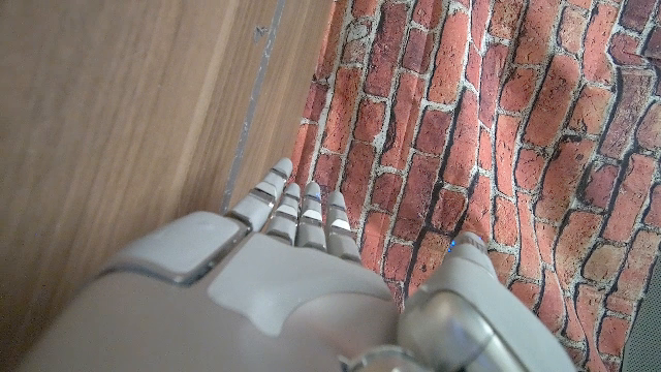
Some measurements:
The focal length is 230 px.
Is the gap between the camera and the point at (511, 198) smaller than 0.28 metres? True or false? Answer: False
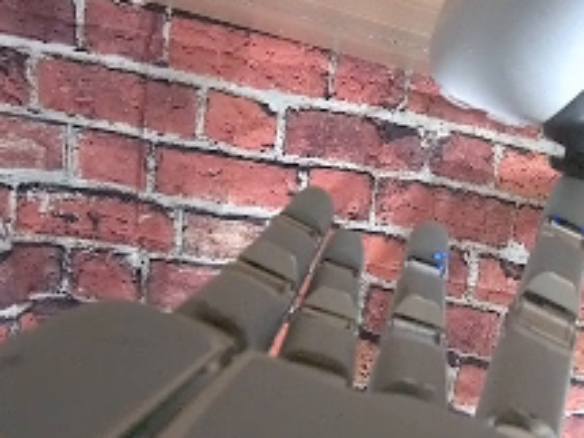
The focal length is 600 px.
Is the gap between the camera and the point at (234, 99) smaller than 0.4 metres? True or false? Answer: False
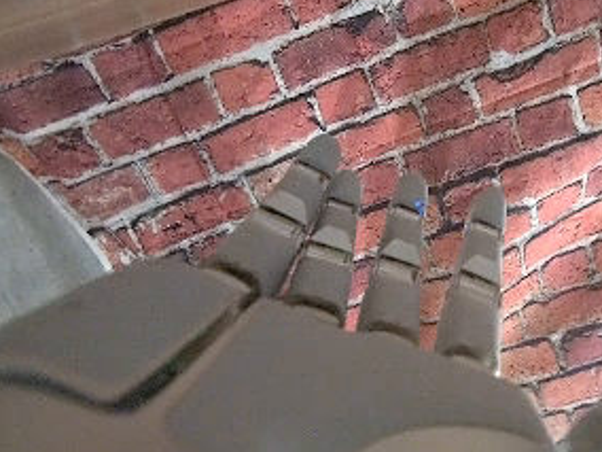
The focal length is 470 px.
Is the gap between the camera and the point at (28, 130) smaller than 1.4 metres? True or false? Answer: True
